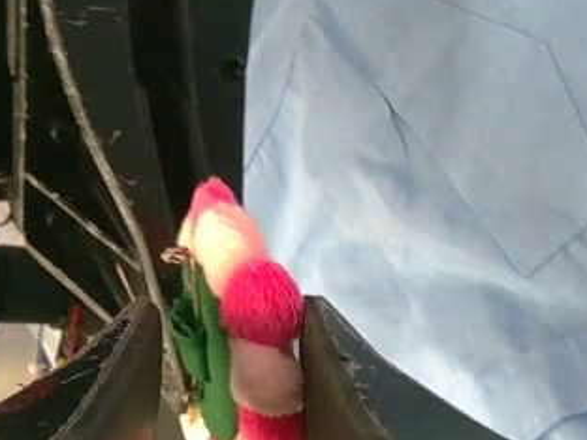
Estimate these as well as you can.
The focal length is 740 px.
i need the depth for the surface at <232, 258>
14 cm
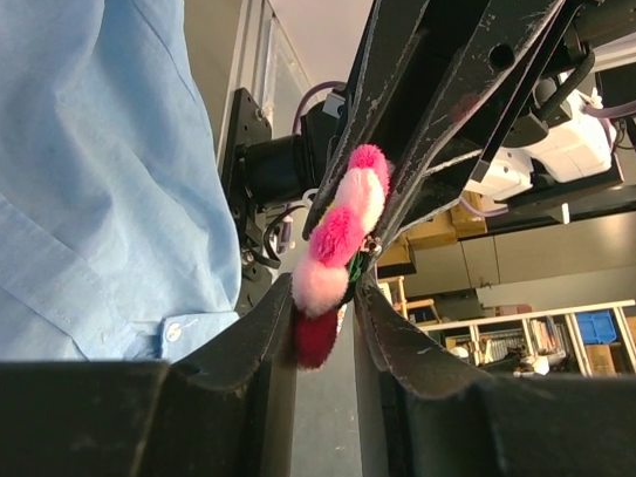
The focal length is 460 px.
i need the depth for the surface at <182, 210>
29 cm
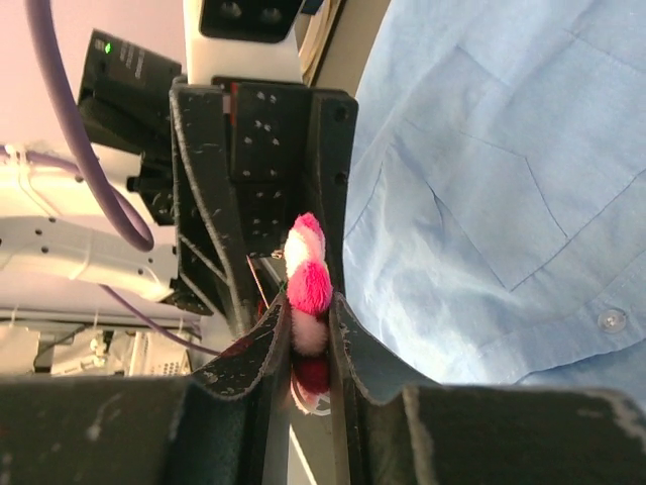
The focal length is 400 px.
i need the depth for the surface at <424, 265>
30 cm
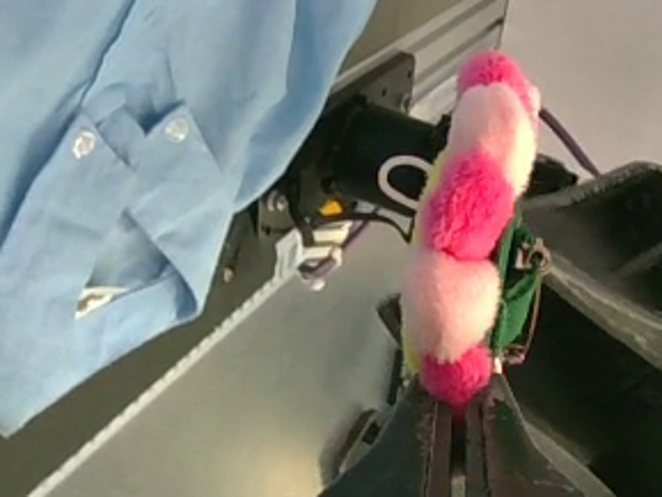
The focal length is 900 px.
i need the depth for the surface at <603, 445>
25 cm
